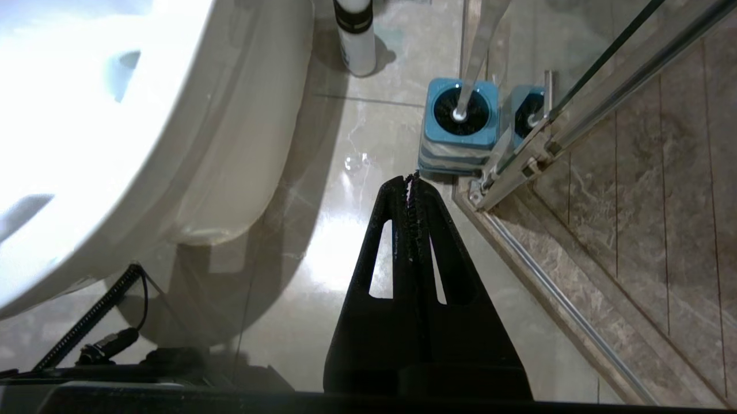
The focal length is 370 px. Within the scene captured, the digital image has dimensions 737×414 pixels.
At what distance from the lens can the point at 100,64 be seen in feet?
1.62

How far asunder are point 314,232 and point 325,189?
0.08 metres

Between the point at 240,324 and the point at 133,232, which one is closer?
the point at 133,232

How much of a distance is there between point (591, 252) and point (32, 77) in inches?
33.33

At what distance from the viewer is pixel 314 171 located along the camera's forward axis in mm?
705

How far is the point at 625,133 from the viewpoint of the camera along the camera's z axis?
665 millimetres

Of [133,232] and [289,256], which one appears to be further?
[289,256]

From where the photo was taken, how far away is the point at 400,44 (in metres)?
0.75

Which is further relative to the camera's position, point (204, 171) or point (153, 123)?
point (204, 171)

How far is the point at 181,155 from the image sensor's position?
0.34 m

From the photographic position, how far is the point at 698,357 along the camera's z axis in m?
0.58

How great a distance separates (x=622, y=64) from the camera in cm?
23.7

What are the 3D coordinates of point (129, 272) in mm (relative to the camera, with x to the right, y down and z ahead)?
(-431, 121, 661)

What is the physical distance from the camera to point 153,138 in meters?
0.28

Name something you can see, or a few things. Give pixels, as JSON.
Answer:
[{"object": "dark band", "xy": [354, 20]}]

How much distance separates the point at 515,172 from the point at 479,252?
23.3 centimetres

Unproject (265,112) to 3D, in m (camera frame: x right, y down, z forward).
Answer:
(-0.165, -0.150, 0.593)

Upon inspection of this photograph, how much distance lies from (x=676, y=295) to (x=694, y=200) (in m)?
0.17
